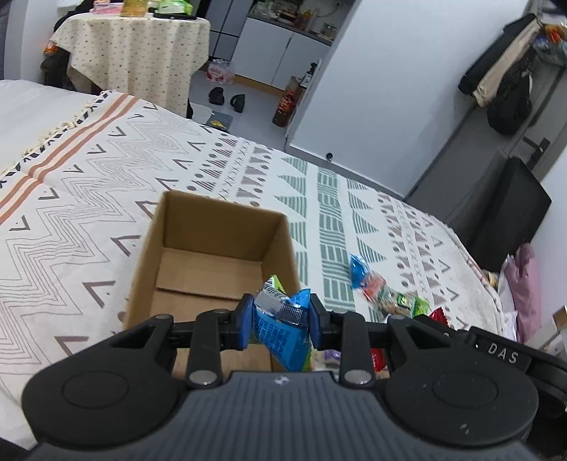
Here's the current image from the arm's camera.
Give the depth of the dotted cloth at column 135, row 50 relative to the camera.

~54.5 cm

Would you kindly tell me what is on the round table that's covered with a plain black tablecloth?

The round table's cloth is actually a light cream colour with dots, and a few items sit on top of it.

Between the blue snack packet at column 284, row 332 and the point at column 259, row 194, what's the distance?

~40.2 cm

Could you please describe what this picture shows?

A black robotic gripper holds a shiny blue packet over an open cardboard box on a patterned cloth, with more colourful packets lying to the right and a room with a round table and cabinets behind.

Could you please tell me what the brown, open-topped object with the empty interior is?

A cardboard box

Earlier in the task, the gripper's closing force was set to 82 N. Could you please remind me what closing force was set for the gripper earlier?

82 N

